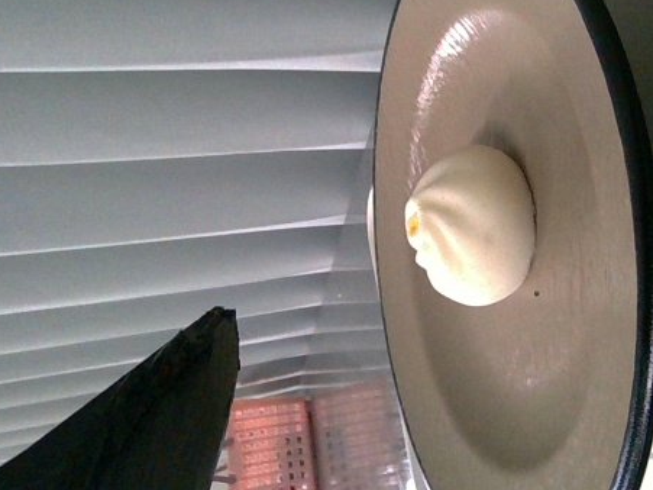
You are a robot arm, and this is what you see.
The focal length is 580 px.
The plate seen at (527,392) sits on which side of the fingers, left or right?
right
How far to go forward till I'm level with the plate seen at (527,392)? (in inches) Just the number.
2.6
